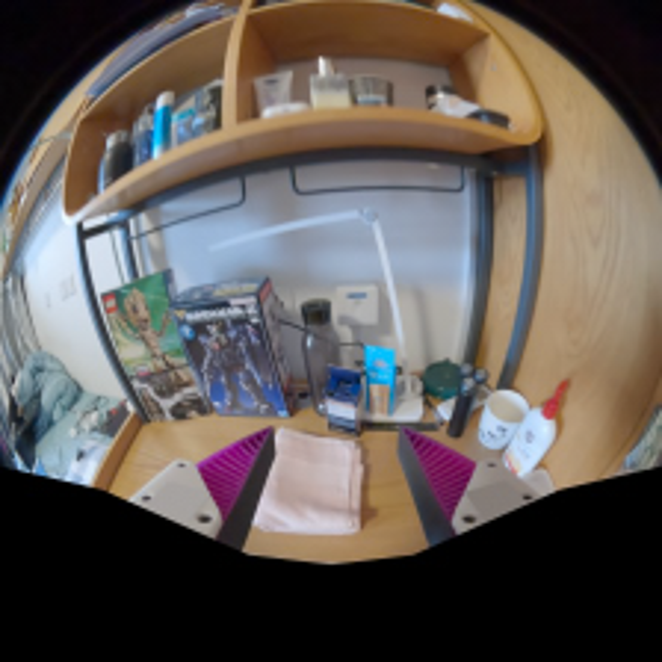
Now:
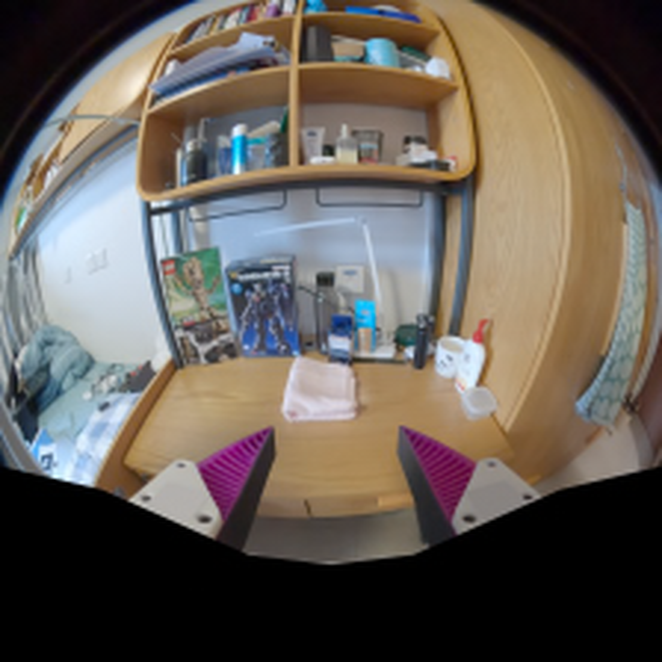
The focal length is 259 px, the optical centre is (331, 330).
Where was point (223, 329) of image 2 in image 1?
[184, 381]
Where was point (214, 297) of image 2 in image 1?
[166, 340]
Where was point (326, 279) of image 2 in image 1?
[318, 312]
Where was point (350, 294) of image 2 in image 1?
[358, 326]
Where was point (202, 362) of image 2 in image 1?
[168, 418]
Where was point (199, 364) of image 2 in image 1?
[166, 421]
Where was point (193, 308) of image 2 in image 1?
[145, 356]
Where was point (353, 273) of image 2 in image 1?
[361, 296]
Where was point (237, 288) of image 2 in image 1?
[188, 331]
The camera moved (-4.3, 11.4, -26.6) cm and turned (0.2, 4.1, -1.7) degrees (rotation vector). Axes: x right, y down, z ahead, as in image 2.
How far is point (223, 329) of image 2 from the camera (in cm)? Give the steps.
In image 1: (184, 381)
Lens distortion: too large to triangulate
Depth by eye ≈ 77.1 cm
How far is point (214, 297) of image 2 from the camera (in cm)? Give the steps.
In image 1: (166, 340)
Lens distortion: too large to triangulate
Depth by eye ≈ 72.6 cm
